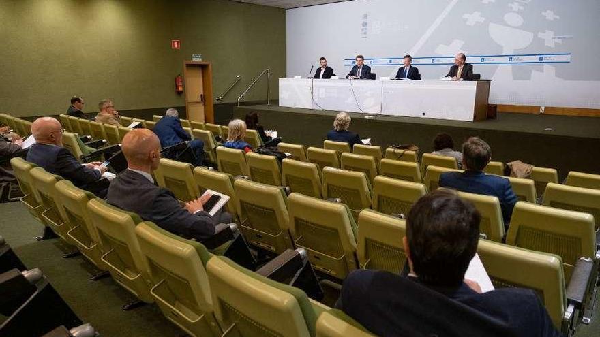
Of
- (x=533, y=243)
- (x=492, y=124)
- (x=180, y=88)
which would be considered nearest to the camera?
(x=533, y=243)

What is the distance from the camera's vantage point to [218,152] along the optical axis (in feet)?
13.9

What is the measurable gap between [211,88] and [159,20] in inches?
84.6

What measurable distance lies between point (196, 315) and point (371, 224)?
86cm

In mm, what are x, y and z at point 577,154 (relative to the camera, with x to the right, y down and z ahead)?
(3650, -179, 5312)

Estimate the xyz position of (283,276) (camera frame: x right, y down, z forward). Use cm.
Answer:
(-7, 46, 173)

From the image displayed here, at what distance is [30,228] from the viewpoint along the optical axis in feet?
12.8

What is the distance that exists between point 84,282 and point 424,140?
5.31 metres

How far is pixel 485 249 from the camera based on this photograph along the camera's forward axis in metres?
1.49

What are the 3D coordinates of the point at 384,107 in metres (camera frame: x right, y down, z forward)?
(1.63, -1.16, 7.75)

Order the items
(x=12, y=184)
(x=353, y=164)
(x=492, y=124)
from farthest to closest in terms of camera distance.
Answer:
(x=492, y=124) > (x=12, y=184) > (x=353, y=164)

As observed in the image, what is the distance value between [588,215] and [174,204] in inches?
82.1

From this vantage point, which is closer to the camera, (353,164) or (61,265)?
(61,265)

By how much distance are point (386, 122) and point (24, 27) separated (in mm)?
7357

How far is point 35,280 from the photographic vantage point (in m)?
1.91

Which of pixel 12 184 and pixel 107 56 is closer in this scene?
pixel 12 184

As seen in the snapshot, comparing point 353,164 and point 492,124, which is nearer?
point 353,164

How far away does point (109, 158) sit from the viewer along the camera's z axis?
16.8 ft

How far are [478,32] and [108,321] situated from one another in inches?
353

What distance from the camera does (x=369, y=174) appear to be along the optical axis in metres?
3.98

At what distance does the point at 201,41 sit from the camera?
10.9m

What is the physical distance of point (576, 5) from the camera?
297 inches

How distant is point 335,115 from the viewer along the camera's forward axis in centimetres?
781
